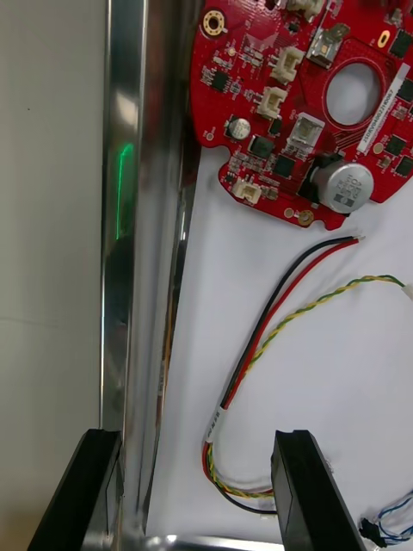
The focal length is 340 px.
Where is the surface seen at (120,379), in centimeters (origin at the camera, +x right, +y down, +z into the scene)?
(-3.0, 3.9, 12.8)

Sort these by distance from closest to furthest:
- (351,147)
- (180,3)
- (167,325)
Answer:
(180,3) → (351,147) → (167,325)

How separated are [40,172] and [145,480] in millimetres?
163

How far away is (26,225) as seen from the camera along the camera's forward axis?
142 millimetres

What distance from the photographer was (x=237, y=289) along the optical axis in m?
0.14

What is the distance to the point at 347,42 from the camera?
0.10 m

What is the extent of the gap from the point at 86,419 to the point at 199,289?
0.10 meters

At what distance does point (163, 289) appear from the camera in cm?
13.7

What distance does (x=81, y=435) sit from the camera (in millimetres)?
185

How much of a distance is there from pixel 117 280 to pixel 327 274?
84 mm

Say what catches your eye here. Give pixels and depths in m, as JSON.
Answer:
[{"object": "red circuit board", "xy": [293, 113], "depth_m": 0.110}]

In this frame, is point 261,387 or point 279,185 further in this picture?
point 261,387

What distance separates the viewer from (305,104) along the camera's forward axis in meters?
0.11

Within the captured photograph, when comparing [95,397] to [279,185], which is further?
[95,397]

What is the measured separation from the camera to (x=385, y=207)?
12.9cm

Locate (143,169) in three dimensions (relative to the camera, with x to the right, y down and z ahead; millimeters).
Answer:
(-17, -31, 101)

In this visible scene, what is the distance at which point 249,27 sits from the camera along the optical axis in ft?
0.33

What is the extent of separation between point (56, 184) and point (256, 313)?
0.10 metres
